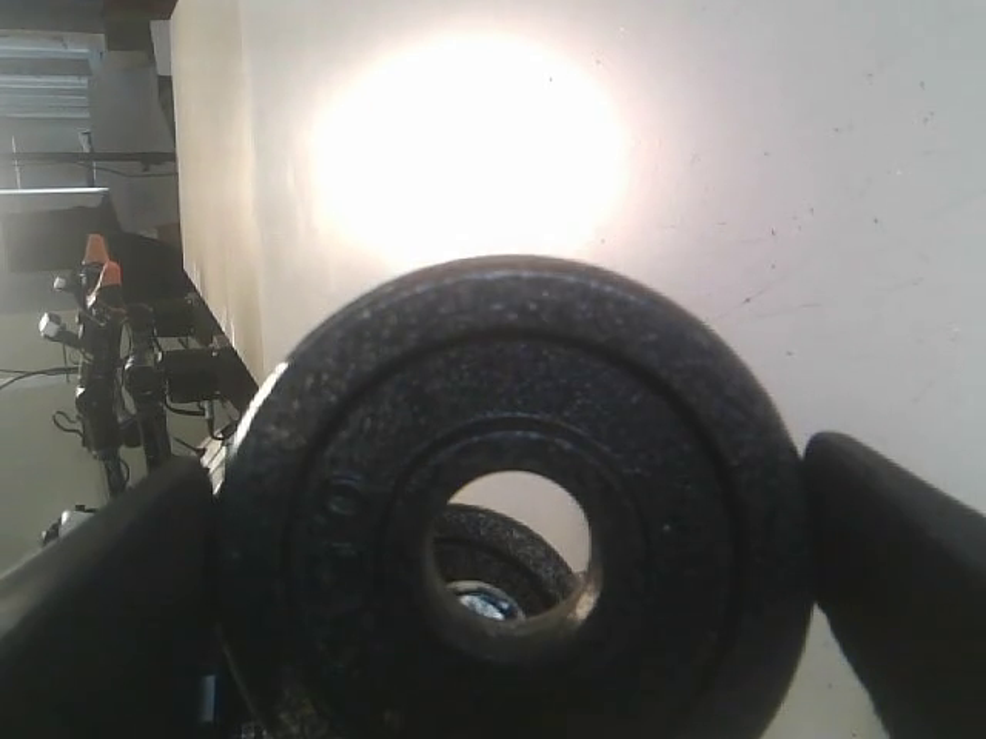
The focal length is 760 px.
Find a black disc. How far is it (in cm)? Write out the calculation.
Location: (473, 368)
Edge pixels: (221, 498), (803, 498)
Size in the image = 803 - 221 = 582 px
True size ~ 7.7 cm
Depth = focal length * true size / size in the image = 760 * 7.7 / 582 = 10.1 cm
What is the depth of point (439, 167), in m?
0.442
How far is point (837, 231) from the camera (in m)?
0.201
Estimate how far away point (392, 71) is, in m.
0.510
